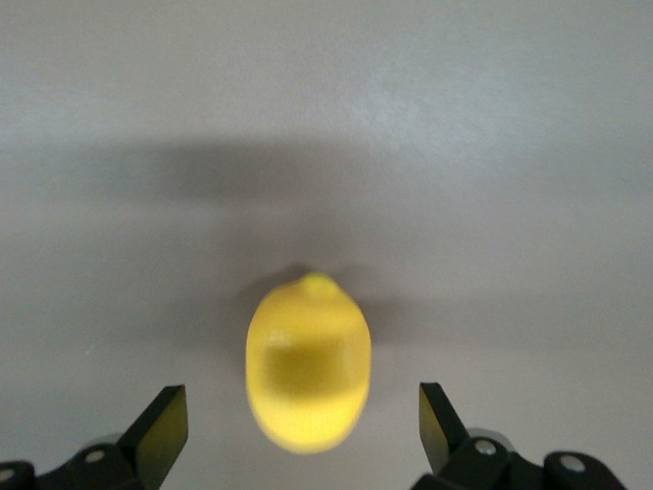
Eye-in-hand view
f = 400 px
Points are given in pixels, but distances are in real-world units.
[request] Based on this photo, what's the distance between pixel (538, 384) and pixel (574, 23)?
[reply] About 204 mm
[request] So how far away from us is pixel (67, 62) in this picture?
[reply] About 204 mm
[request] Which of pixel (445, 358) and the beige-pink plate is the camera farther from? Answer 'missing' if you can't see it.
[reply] missing
